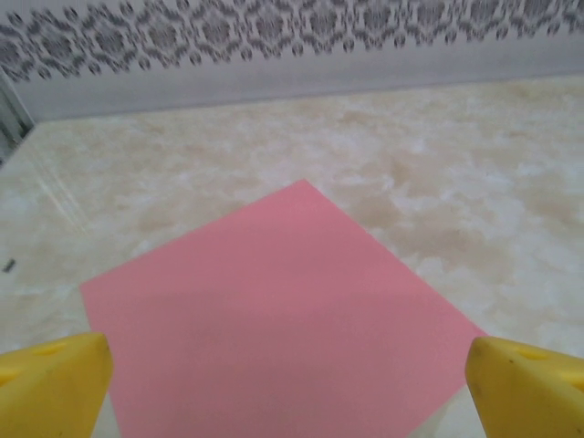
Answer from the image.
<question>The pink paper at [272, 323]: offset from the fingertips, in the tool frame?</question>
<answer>Left 0.4 in, then down 3.0 in, then forward 3.8 in.</answer>
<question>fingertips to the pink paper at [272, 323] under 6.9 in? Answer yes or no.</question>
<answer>Yes.</answer>
